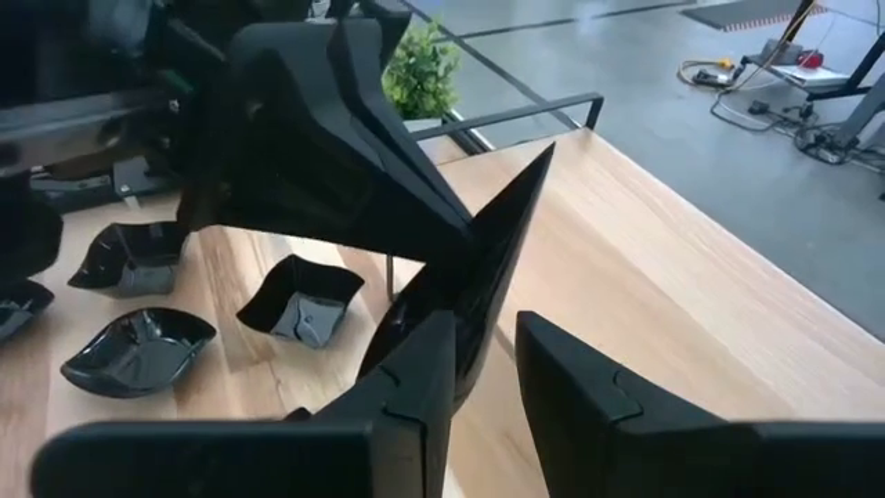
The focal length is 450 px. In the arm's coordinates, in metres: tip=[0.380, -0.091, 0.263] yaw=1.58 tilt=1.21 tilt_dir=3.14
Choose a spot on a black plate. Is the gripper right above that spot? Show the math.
Black plate: at (501, 242)
Spot straight below the gripper: (486, 328)
Offset right in the picture ~ 0.004 m
Offset up in the picture ~ 0.018 m
Picture right, in the arm's axes = (cos(yaw), sin(yaw)) = (cos(1.58), sin(1.58)) = (-0.009, 1.000)
Picture up, in the arm's axes = (-sin(yaw), cos(yaw)) = (-1.000, -0.009)
Move = offset right * picture right + offset up * picture up = 0.004 * (-0.009, 1.000) + 0.018 * (-1.000, -0.009) = (-0.018, 0.004) m
Goal = tip + move = (0.380, -0.091) + (-0.018, 0.004) = (0.362, -0.087) m
Length of the move = sqrt((-0.018)**2 + 0.004**2) = 0.018 m
Lined up (within 0.02 m)? 0.018 < 0.02, so yes
